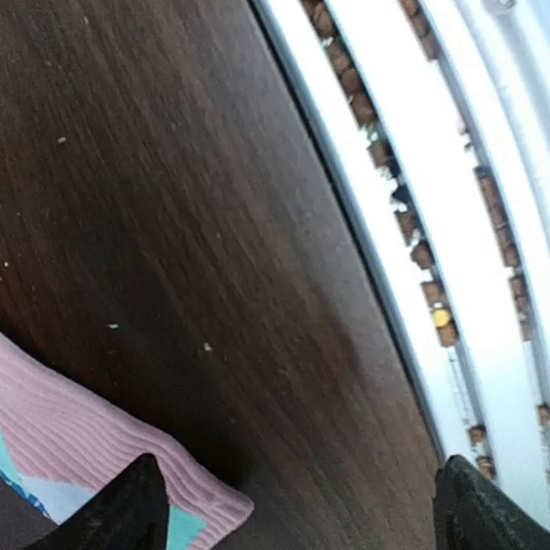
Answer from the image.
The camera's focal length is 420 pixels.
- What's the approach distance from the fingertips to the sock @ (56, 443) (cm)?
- Approx. 2.7cm.
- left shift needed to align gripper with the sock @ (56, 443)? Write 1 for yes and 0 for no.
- 1
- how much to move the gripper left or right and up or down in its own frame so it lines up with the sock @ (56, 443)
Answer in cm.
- Left by 9.1cm, then down by 2.9cm.
